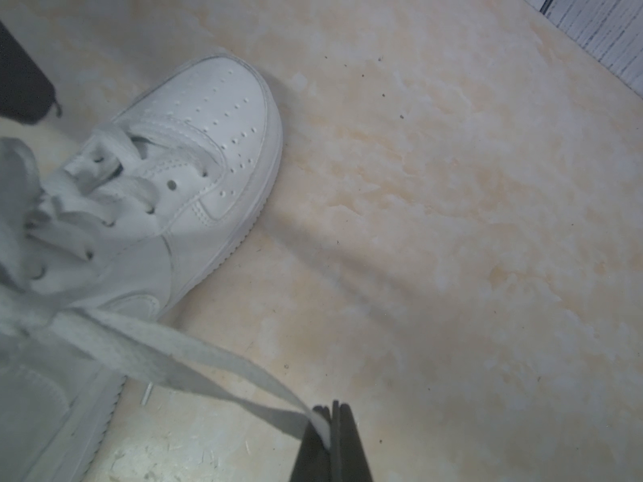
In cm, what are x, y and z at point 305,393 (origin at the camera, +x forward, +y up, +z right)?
(17.3, -9.4, -1.0)

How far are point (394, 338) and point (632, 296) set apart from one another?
0.785 ft

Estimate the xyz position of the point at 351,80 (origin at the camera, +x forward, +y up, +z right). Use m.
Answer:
(0.232, 0.124, 0.025)

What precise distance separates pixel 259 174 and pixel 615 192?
0.341 meters

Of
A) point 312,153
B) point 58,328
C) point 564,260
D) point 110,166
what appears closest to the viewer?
point 58,328

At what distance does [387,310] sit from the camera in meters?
0.194

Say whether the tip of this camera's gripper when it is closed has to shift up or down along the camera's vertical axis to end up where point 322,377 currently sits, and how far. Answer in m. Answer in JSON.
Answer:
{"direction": "down", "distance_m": 0.030}

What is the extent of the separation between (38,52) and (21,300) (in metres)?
0.201

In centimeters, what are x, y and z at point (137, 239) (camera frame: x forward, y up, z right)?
(11.6, 0.0, -7.7)

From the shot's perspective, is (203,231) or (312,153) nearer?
(203,231)

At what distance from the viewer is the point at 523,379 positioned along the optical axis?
20.1 centimetres

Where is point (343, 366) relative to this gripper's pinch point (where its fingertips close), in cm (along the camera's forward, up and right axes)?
(8.8, -2.5, 1.1)

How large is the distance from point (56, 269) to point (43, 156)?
138 millimetres

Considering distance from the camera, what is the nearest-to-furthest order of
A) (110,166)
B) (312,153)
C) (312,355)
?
(110,166)
(312,355)
(312,153)

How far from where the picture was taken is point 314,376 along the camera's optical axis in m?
0.176

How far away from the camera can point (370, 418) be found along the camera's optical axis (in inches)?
6.95

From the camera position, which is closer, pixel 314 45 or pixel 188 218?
pixel 188 218

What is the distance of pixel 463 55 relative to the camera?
26.1 cm

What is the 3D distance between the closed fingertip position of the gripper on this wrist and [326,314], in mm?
94

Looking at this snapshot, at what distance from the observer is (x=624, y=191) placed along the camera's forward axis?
0.262m

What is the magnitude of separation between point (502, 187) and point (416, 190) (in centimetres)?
8.5

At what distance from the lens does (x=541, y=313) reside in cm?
21.6

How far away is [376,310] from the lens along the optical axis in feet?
0.632

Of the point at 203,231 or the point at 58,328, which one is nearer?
the point at 58,328

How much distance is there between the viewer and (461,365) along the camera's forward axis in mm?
195

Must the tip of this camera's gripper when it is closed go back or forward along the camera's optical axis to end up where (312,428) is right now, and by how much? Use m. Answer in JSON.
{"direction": "back", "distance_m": 0.018}

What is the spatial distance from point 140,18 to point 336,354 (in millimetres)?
266
